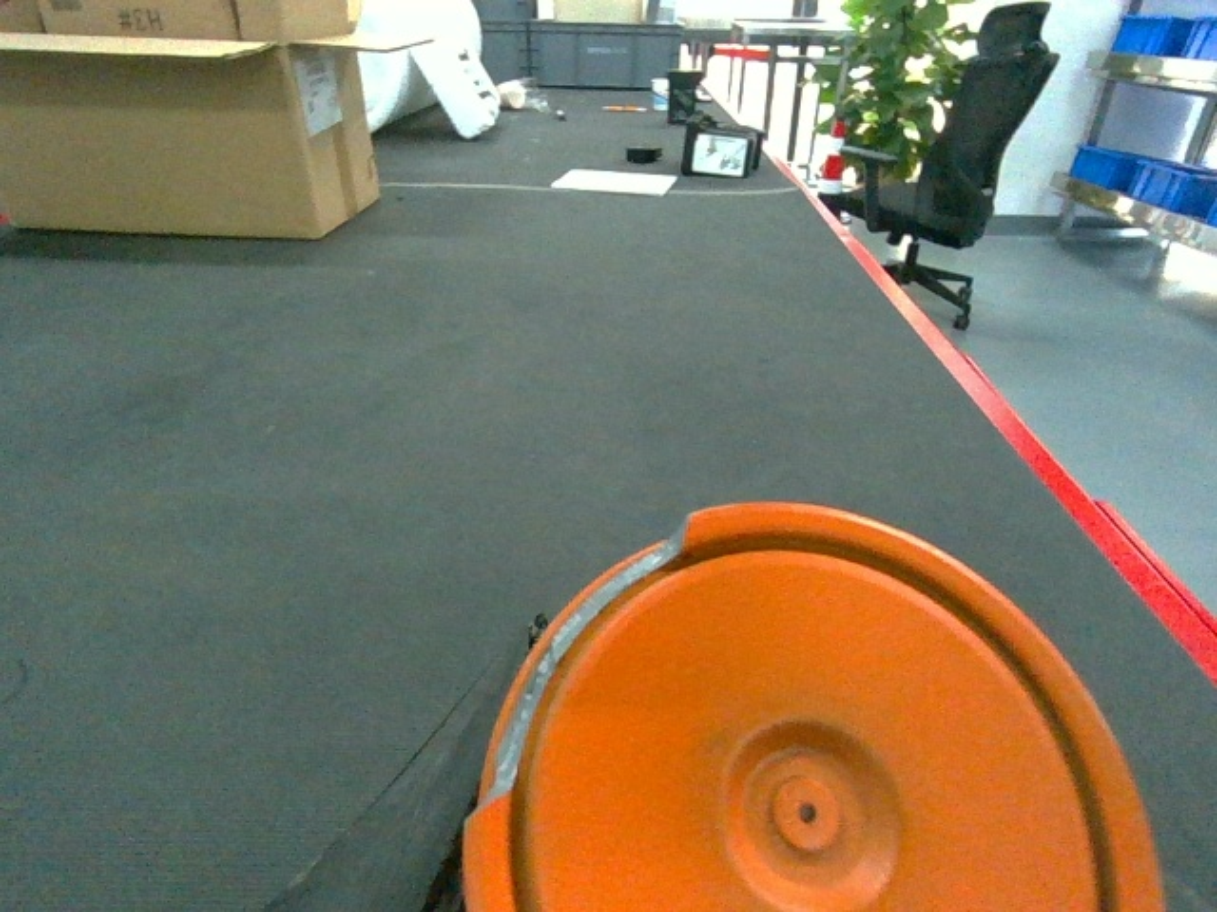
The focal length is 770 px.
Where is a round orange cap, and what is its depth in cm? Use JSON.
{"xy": [818, 743], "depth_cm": 7.0}
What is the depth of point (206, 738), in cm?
37.4
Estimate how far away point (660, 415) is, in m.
0.675
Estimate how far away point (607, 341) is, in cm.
81.3
